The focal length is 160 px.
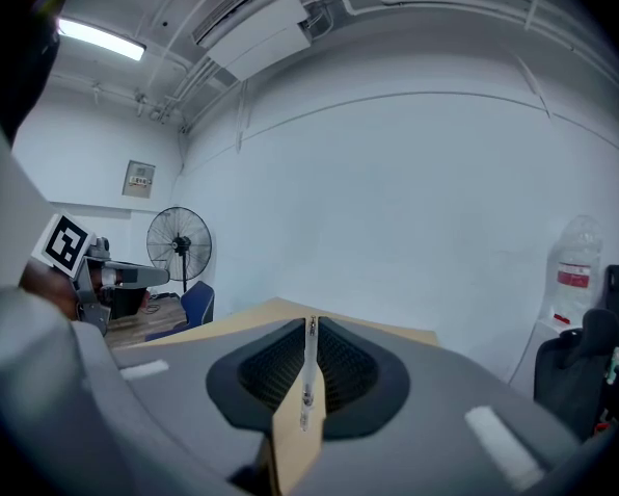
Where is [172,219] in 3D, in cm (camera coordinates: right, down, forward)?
(-138.3, -27.4, 129.9)

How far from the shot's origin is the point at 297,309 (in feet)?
2.95

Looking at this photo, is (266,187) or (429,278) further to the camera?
(266,187)

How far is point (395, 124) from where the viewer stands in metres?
0.67

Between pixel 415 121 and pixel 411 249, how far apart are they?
71.1 cm

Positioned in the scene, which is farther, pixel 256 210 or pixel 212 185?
pixel 212 185

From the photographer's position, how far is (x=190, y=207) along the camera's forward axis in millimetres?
1747

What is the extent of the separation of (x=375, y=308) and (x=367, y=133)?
3.201ft

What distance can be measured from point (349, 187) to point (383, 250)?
382 mm

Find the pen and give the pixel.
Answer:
(307, 381)

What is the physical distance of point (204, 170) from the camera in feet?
5.29

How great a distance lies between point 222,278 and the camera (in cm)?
138.6

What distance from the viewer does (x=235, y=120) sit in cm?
135.8

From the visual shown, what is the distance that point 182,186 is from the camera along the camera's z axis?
1.94 metres

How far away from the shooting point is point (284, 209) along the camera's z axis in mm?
1025

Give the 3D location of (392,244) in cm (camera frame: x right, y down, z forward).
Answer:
(40.7, -1.4, 72.1)

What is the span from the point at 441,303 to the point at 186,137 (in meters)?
3.69

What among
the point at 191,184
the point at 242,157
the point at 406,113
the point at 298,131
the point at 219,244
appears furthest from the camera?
the point at 191,184
